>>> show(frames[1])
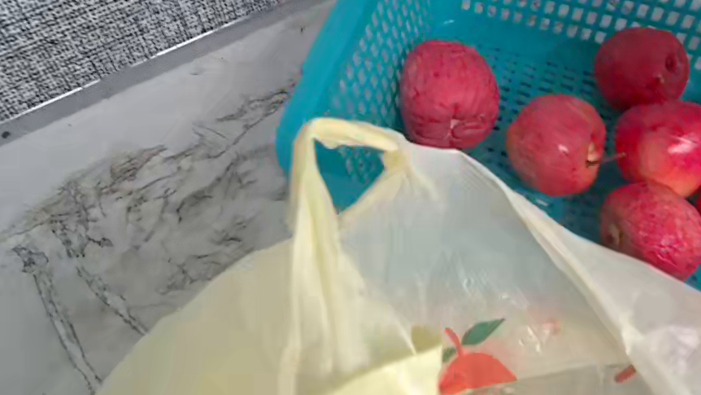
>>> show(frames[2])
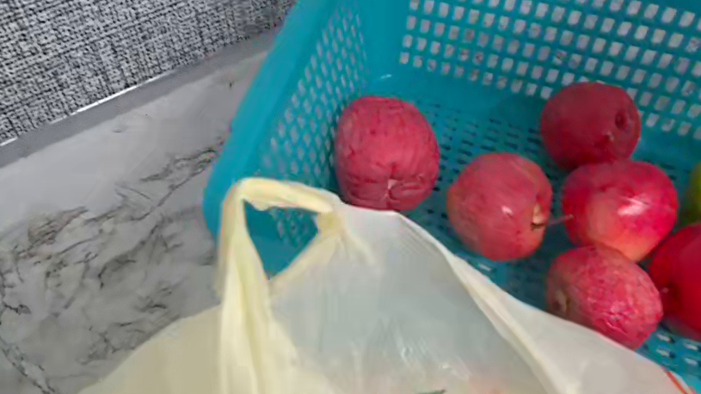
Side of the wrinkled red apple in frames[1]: right.
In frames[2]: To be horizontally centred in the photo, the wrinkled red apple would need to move left.
